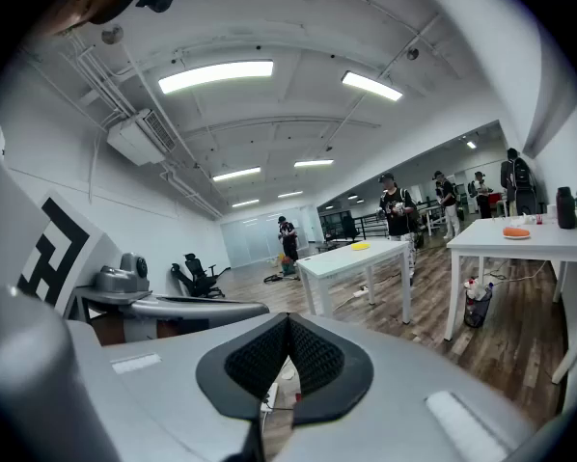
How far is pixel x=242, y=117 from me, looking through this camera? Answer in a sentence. It's about 2.28 meters away.
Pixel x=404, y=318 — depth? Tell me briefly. Roughly 0.93 meters from the viewpoint.
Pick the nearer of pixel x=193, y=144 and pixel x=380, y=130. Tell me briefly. Pixel x=193, y=144, by the look of it.
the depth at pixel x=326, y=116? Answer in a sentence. Pixel x=326, y=116 sits about 2.70 meters away.
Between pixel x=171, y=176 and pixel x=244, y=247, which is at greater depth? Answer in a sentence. That would be pixel x=244, y=247.
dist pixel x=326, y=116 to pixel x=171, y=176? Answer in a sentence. They're about 3.44 meters apart.
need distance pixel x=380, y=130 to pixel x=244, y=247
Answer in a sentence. It's about 5.92 meters.
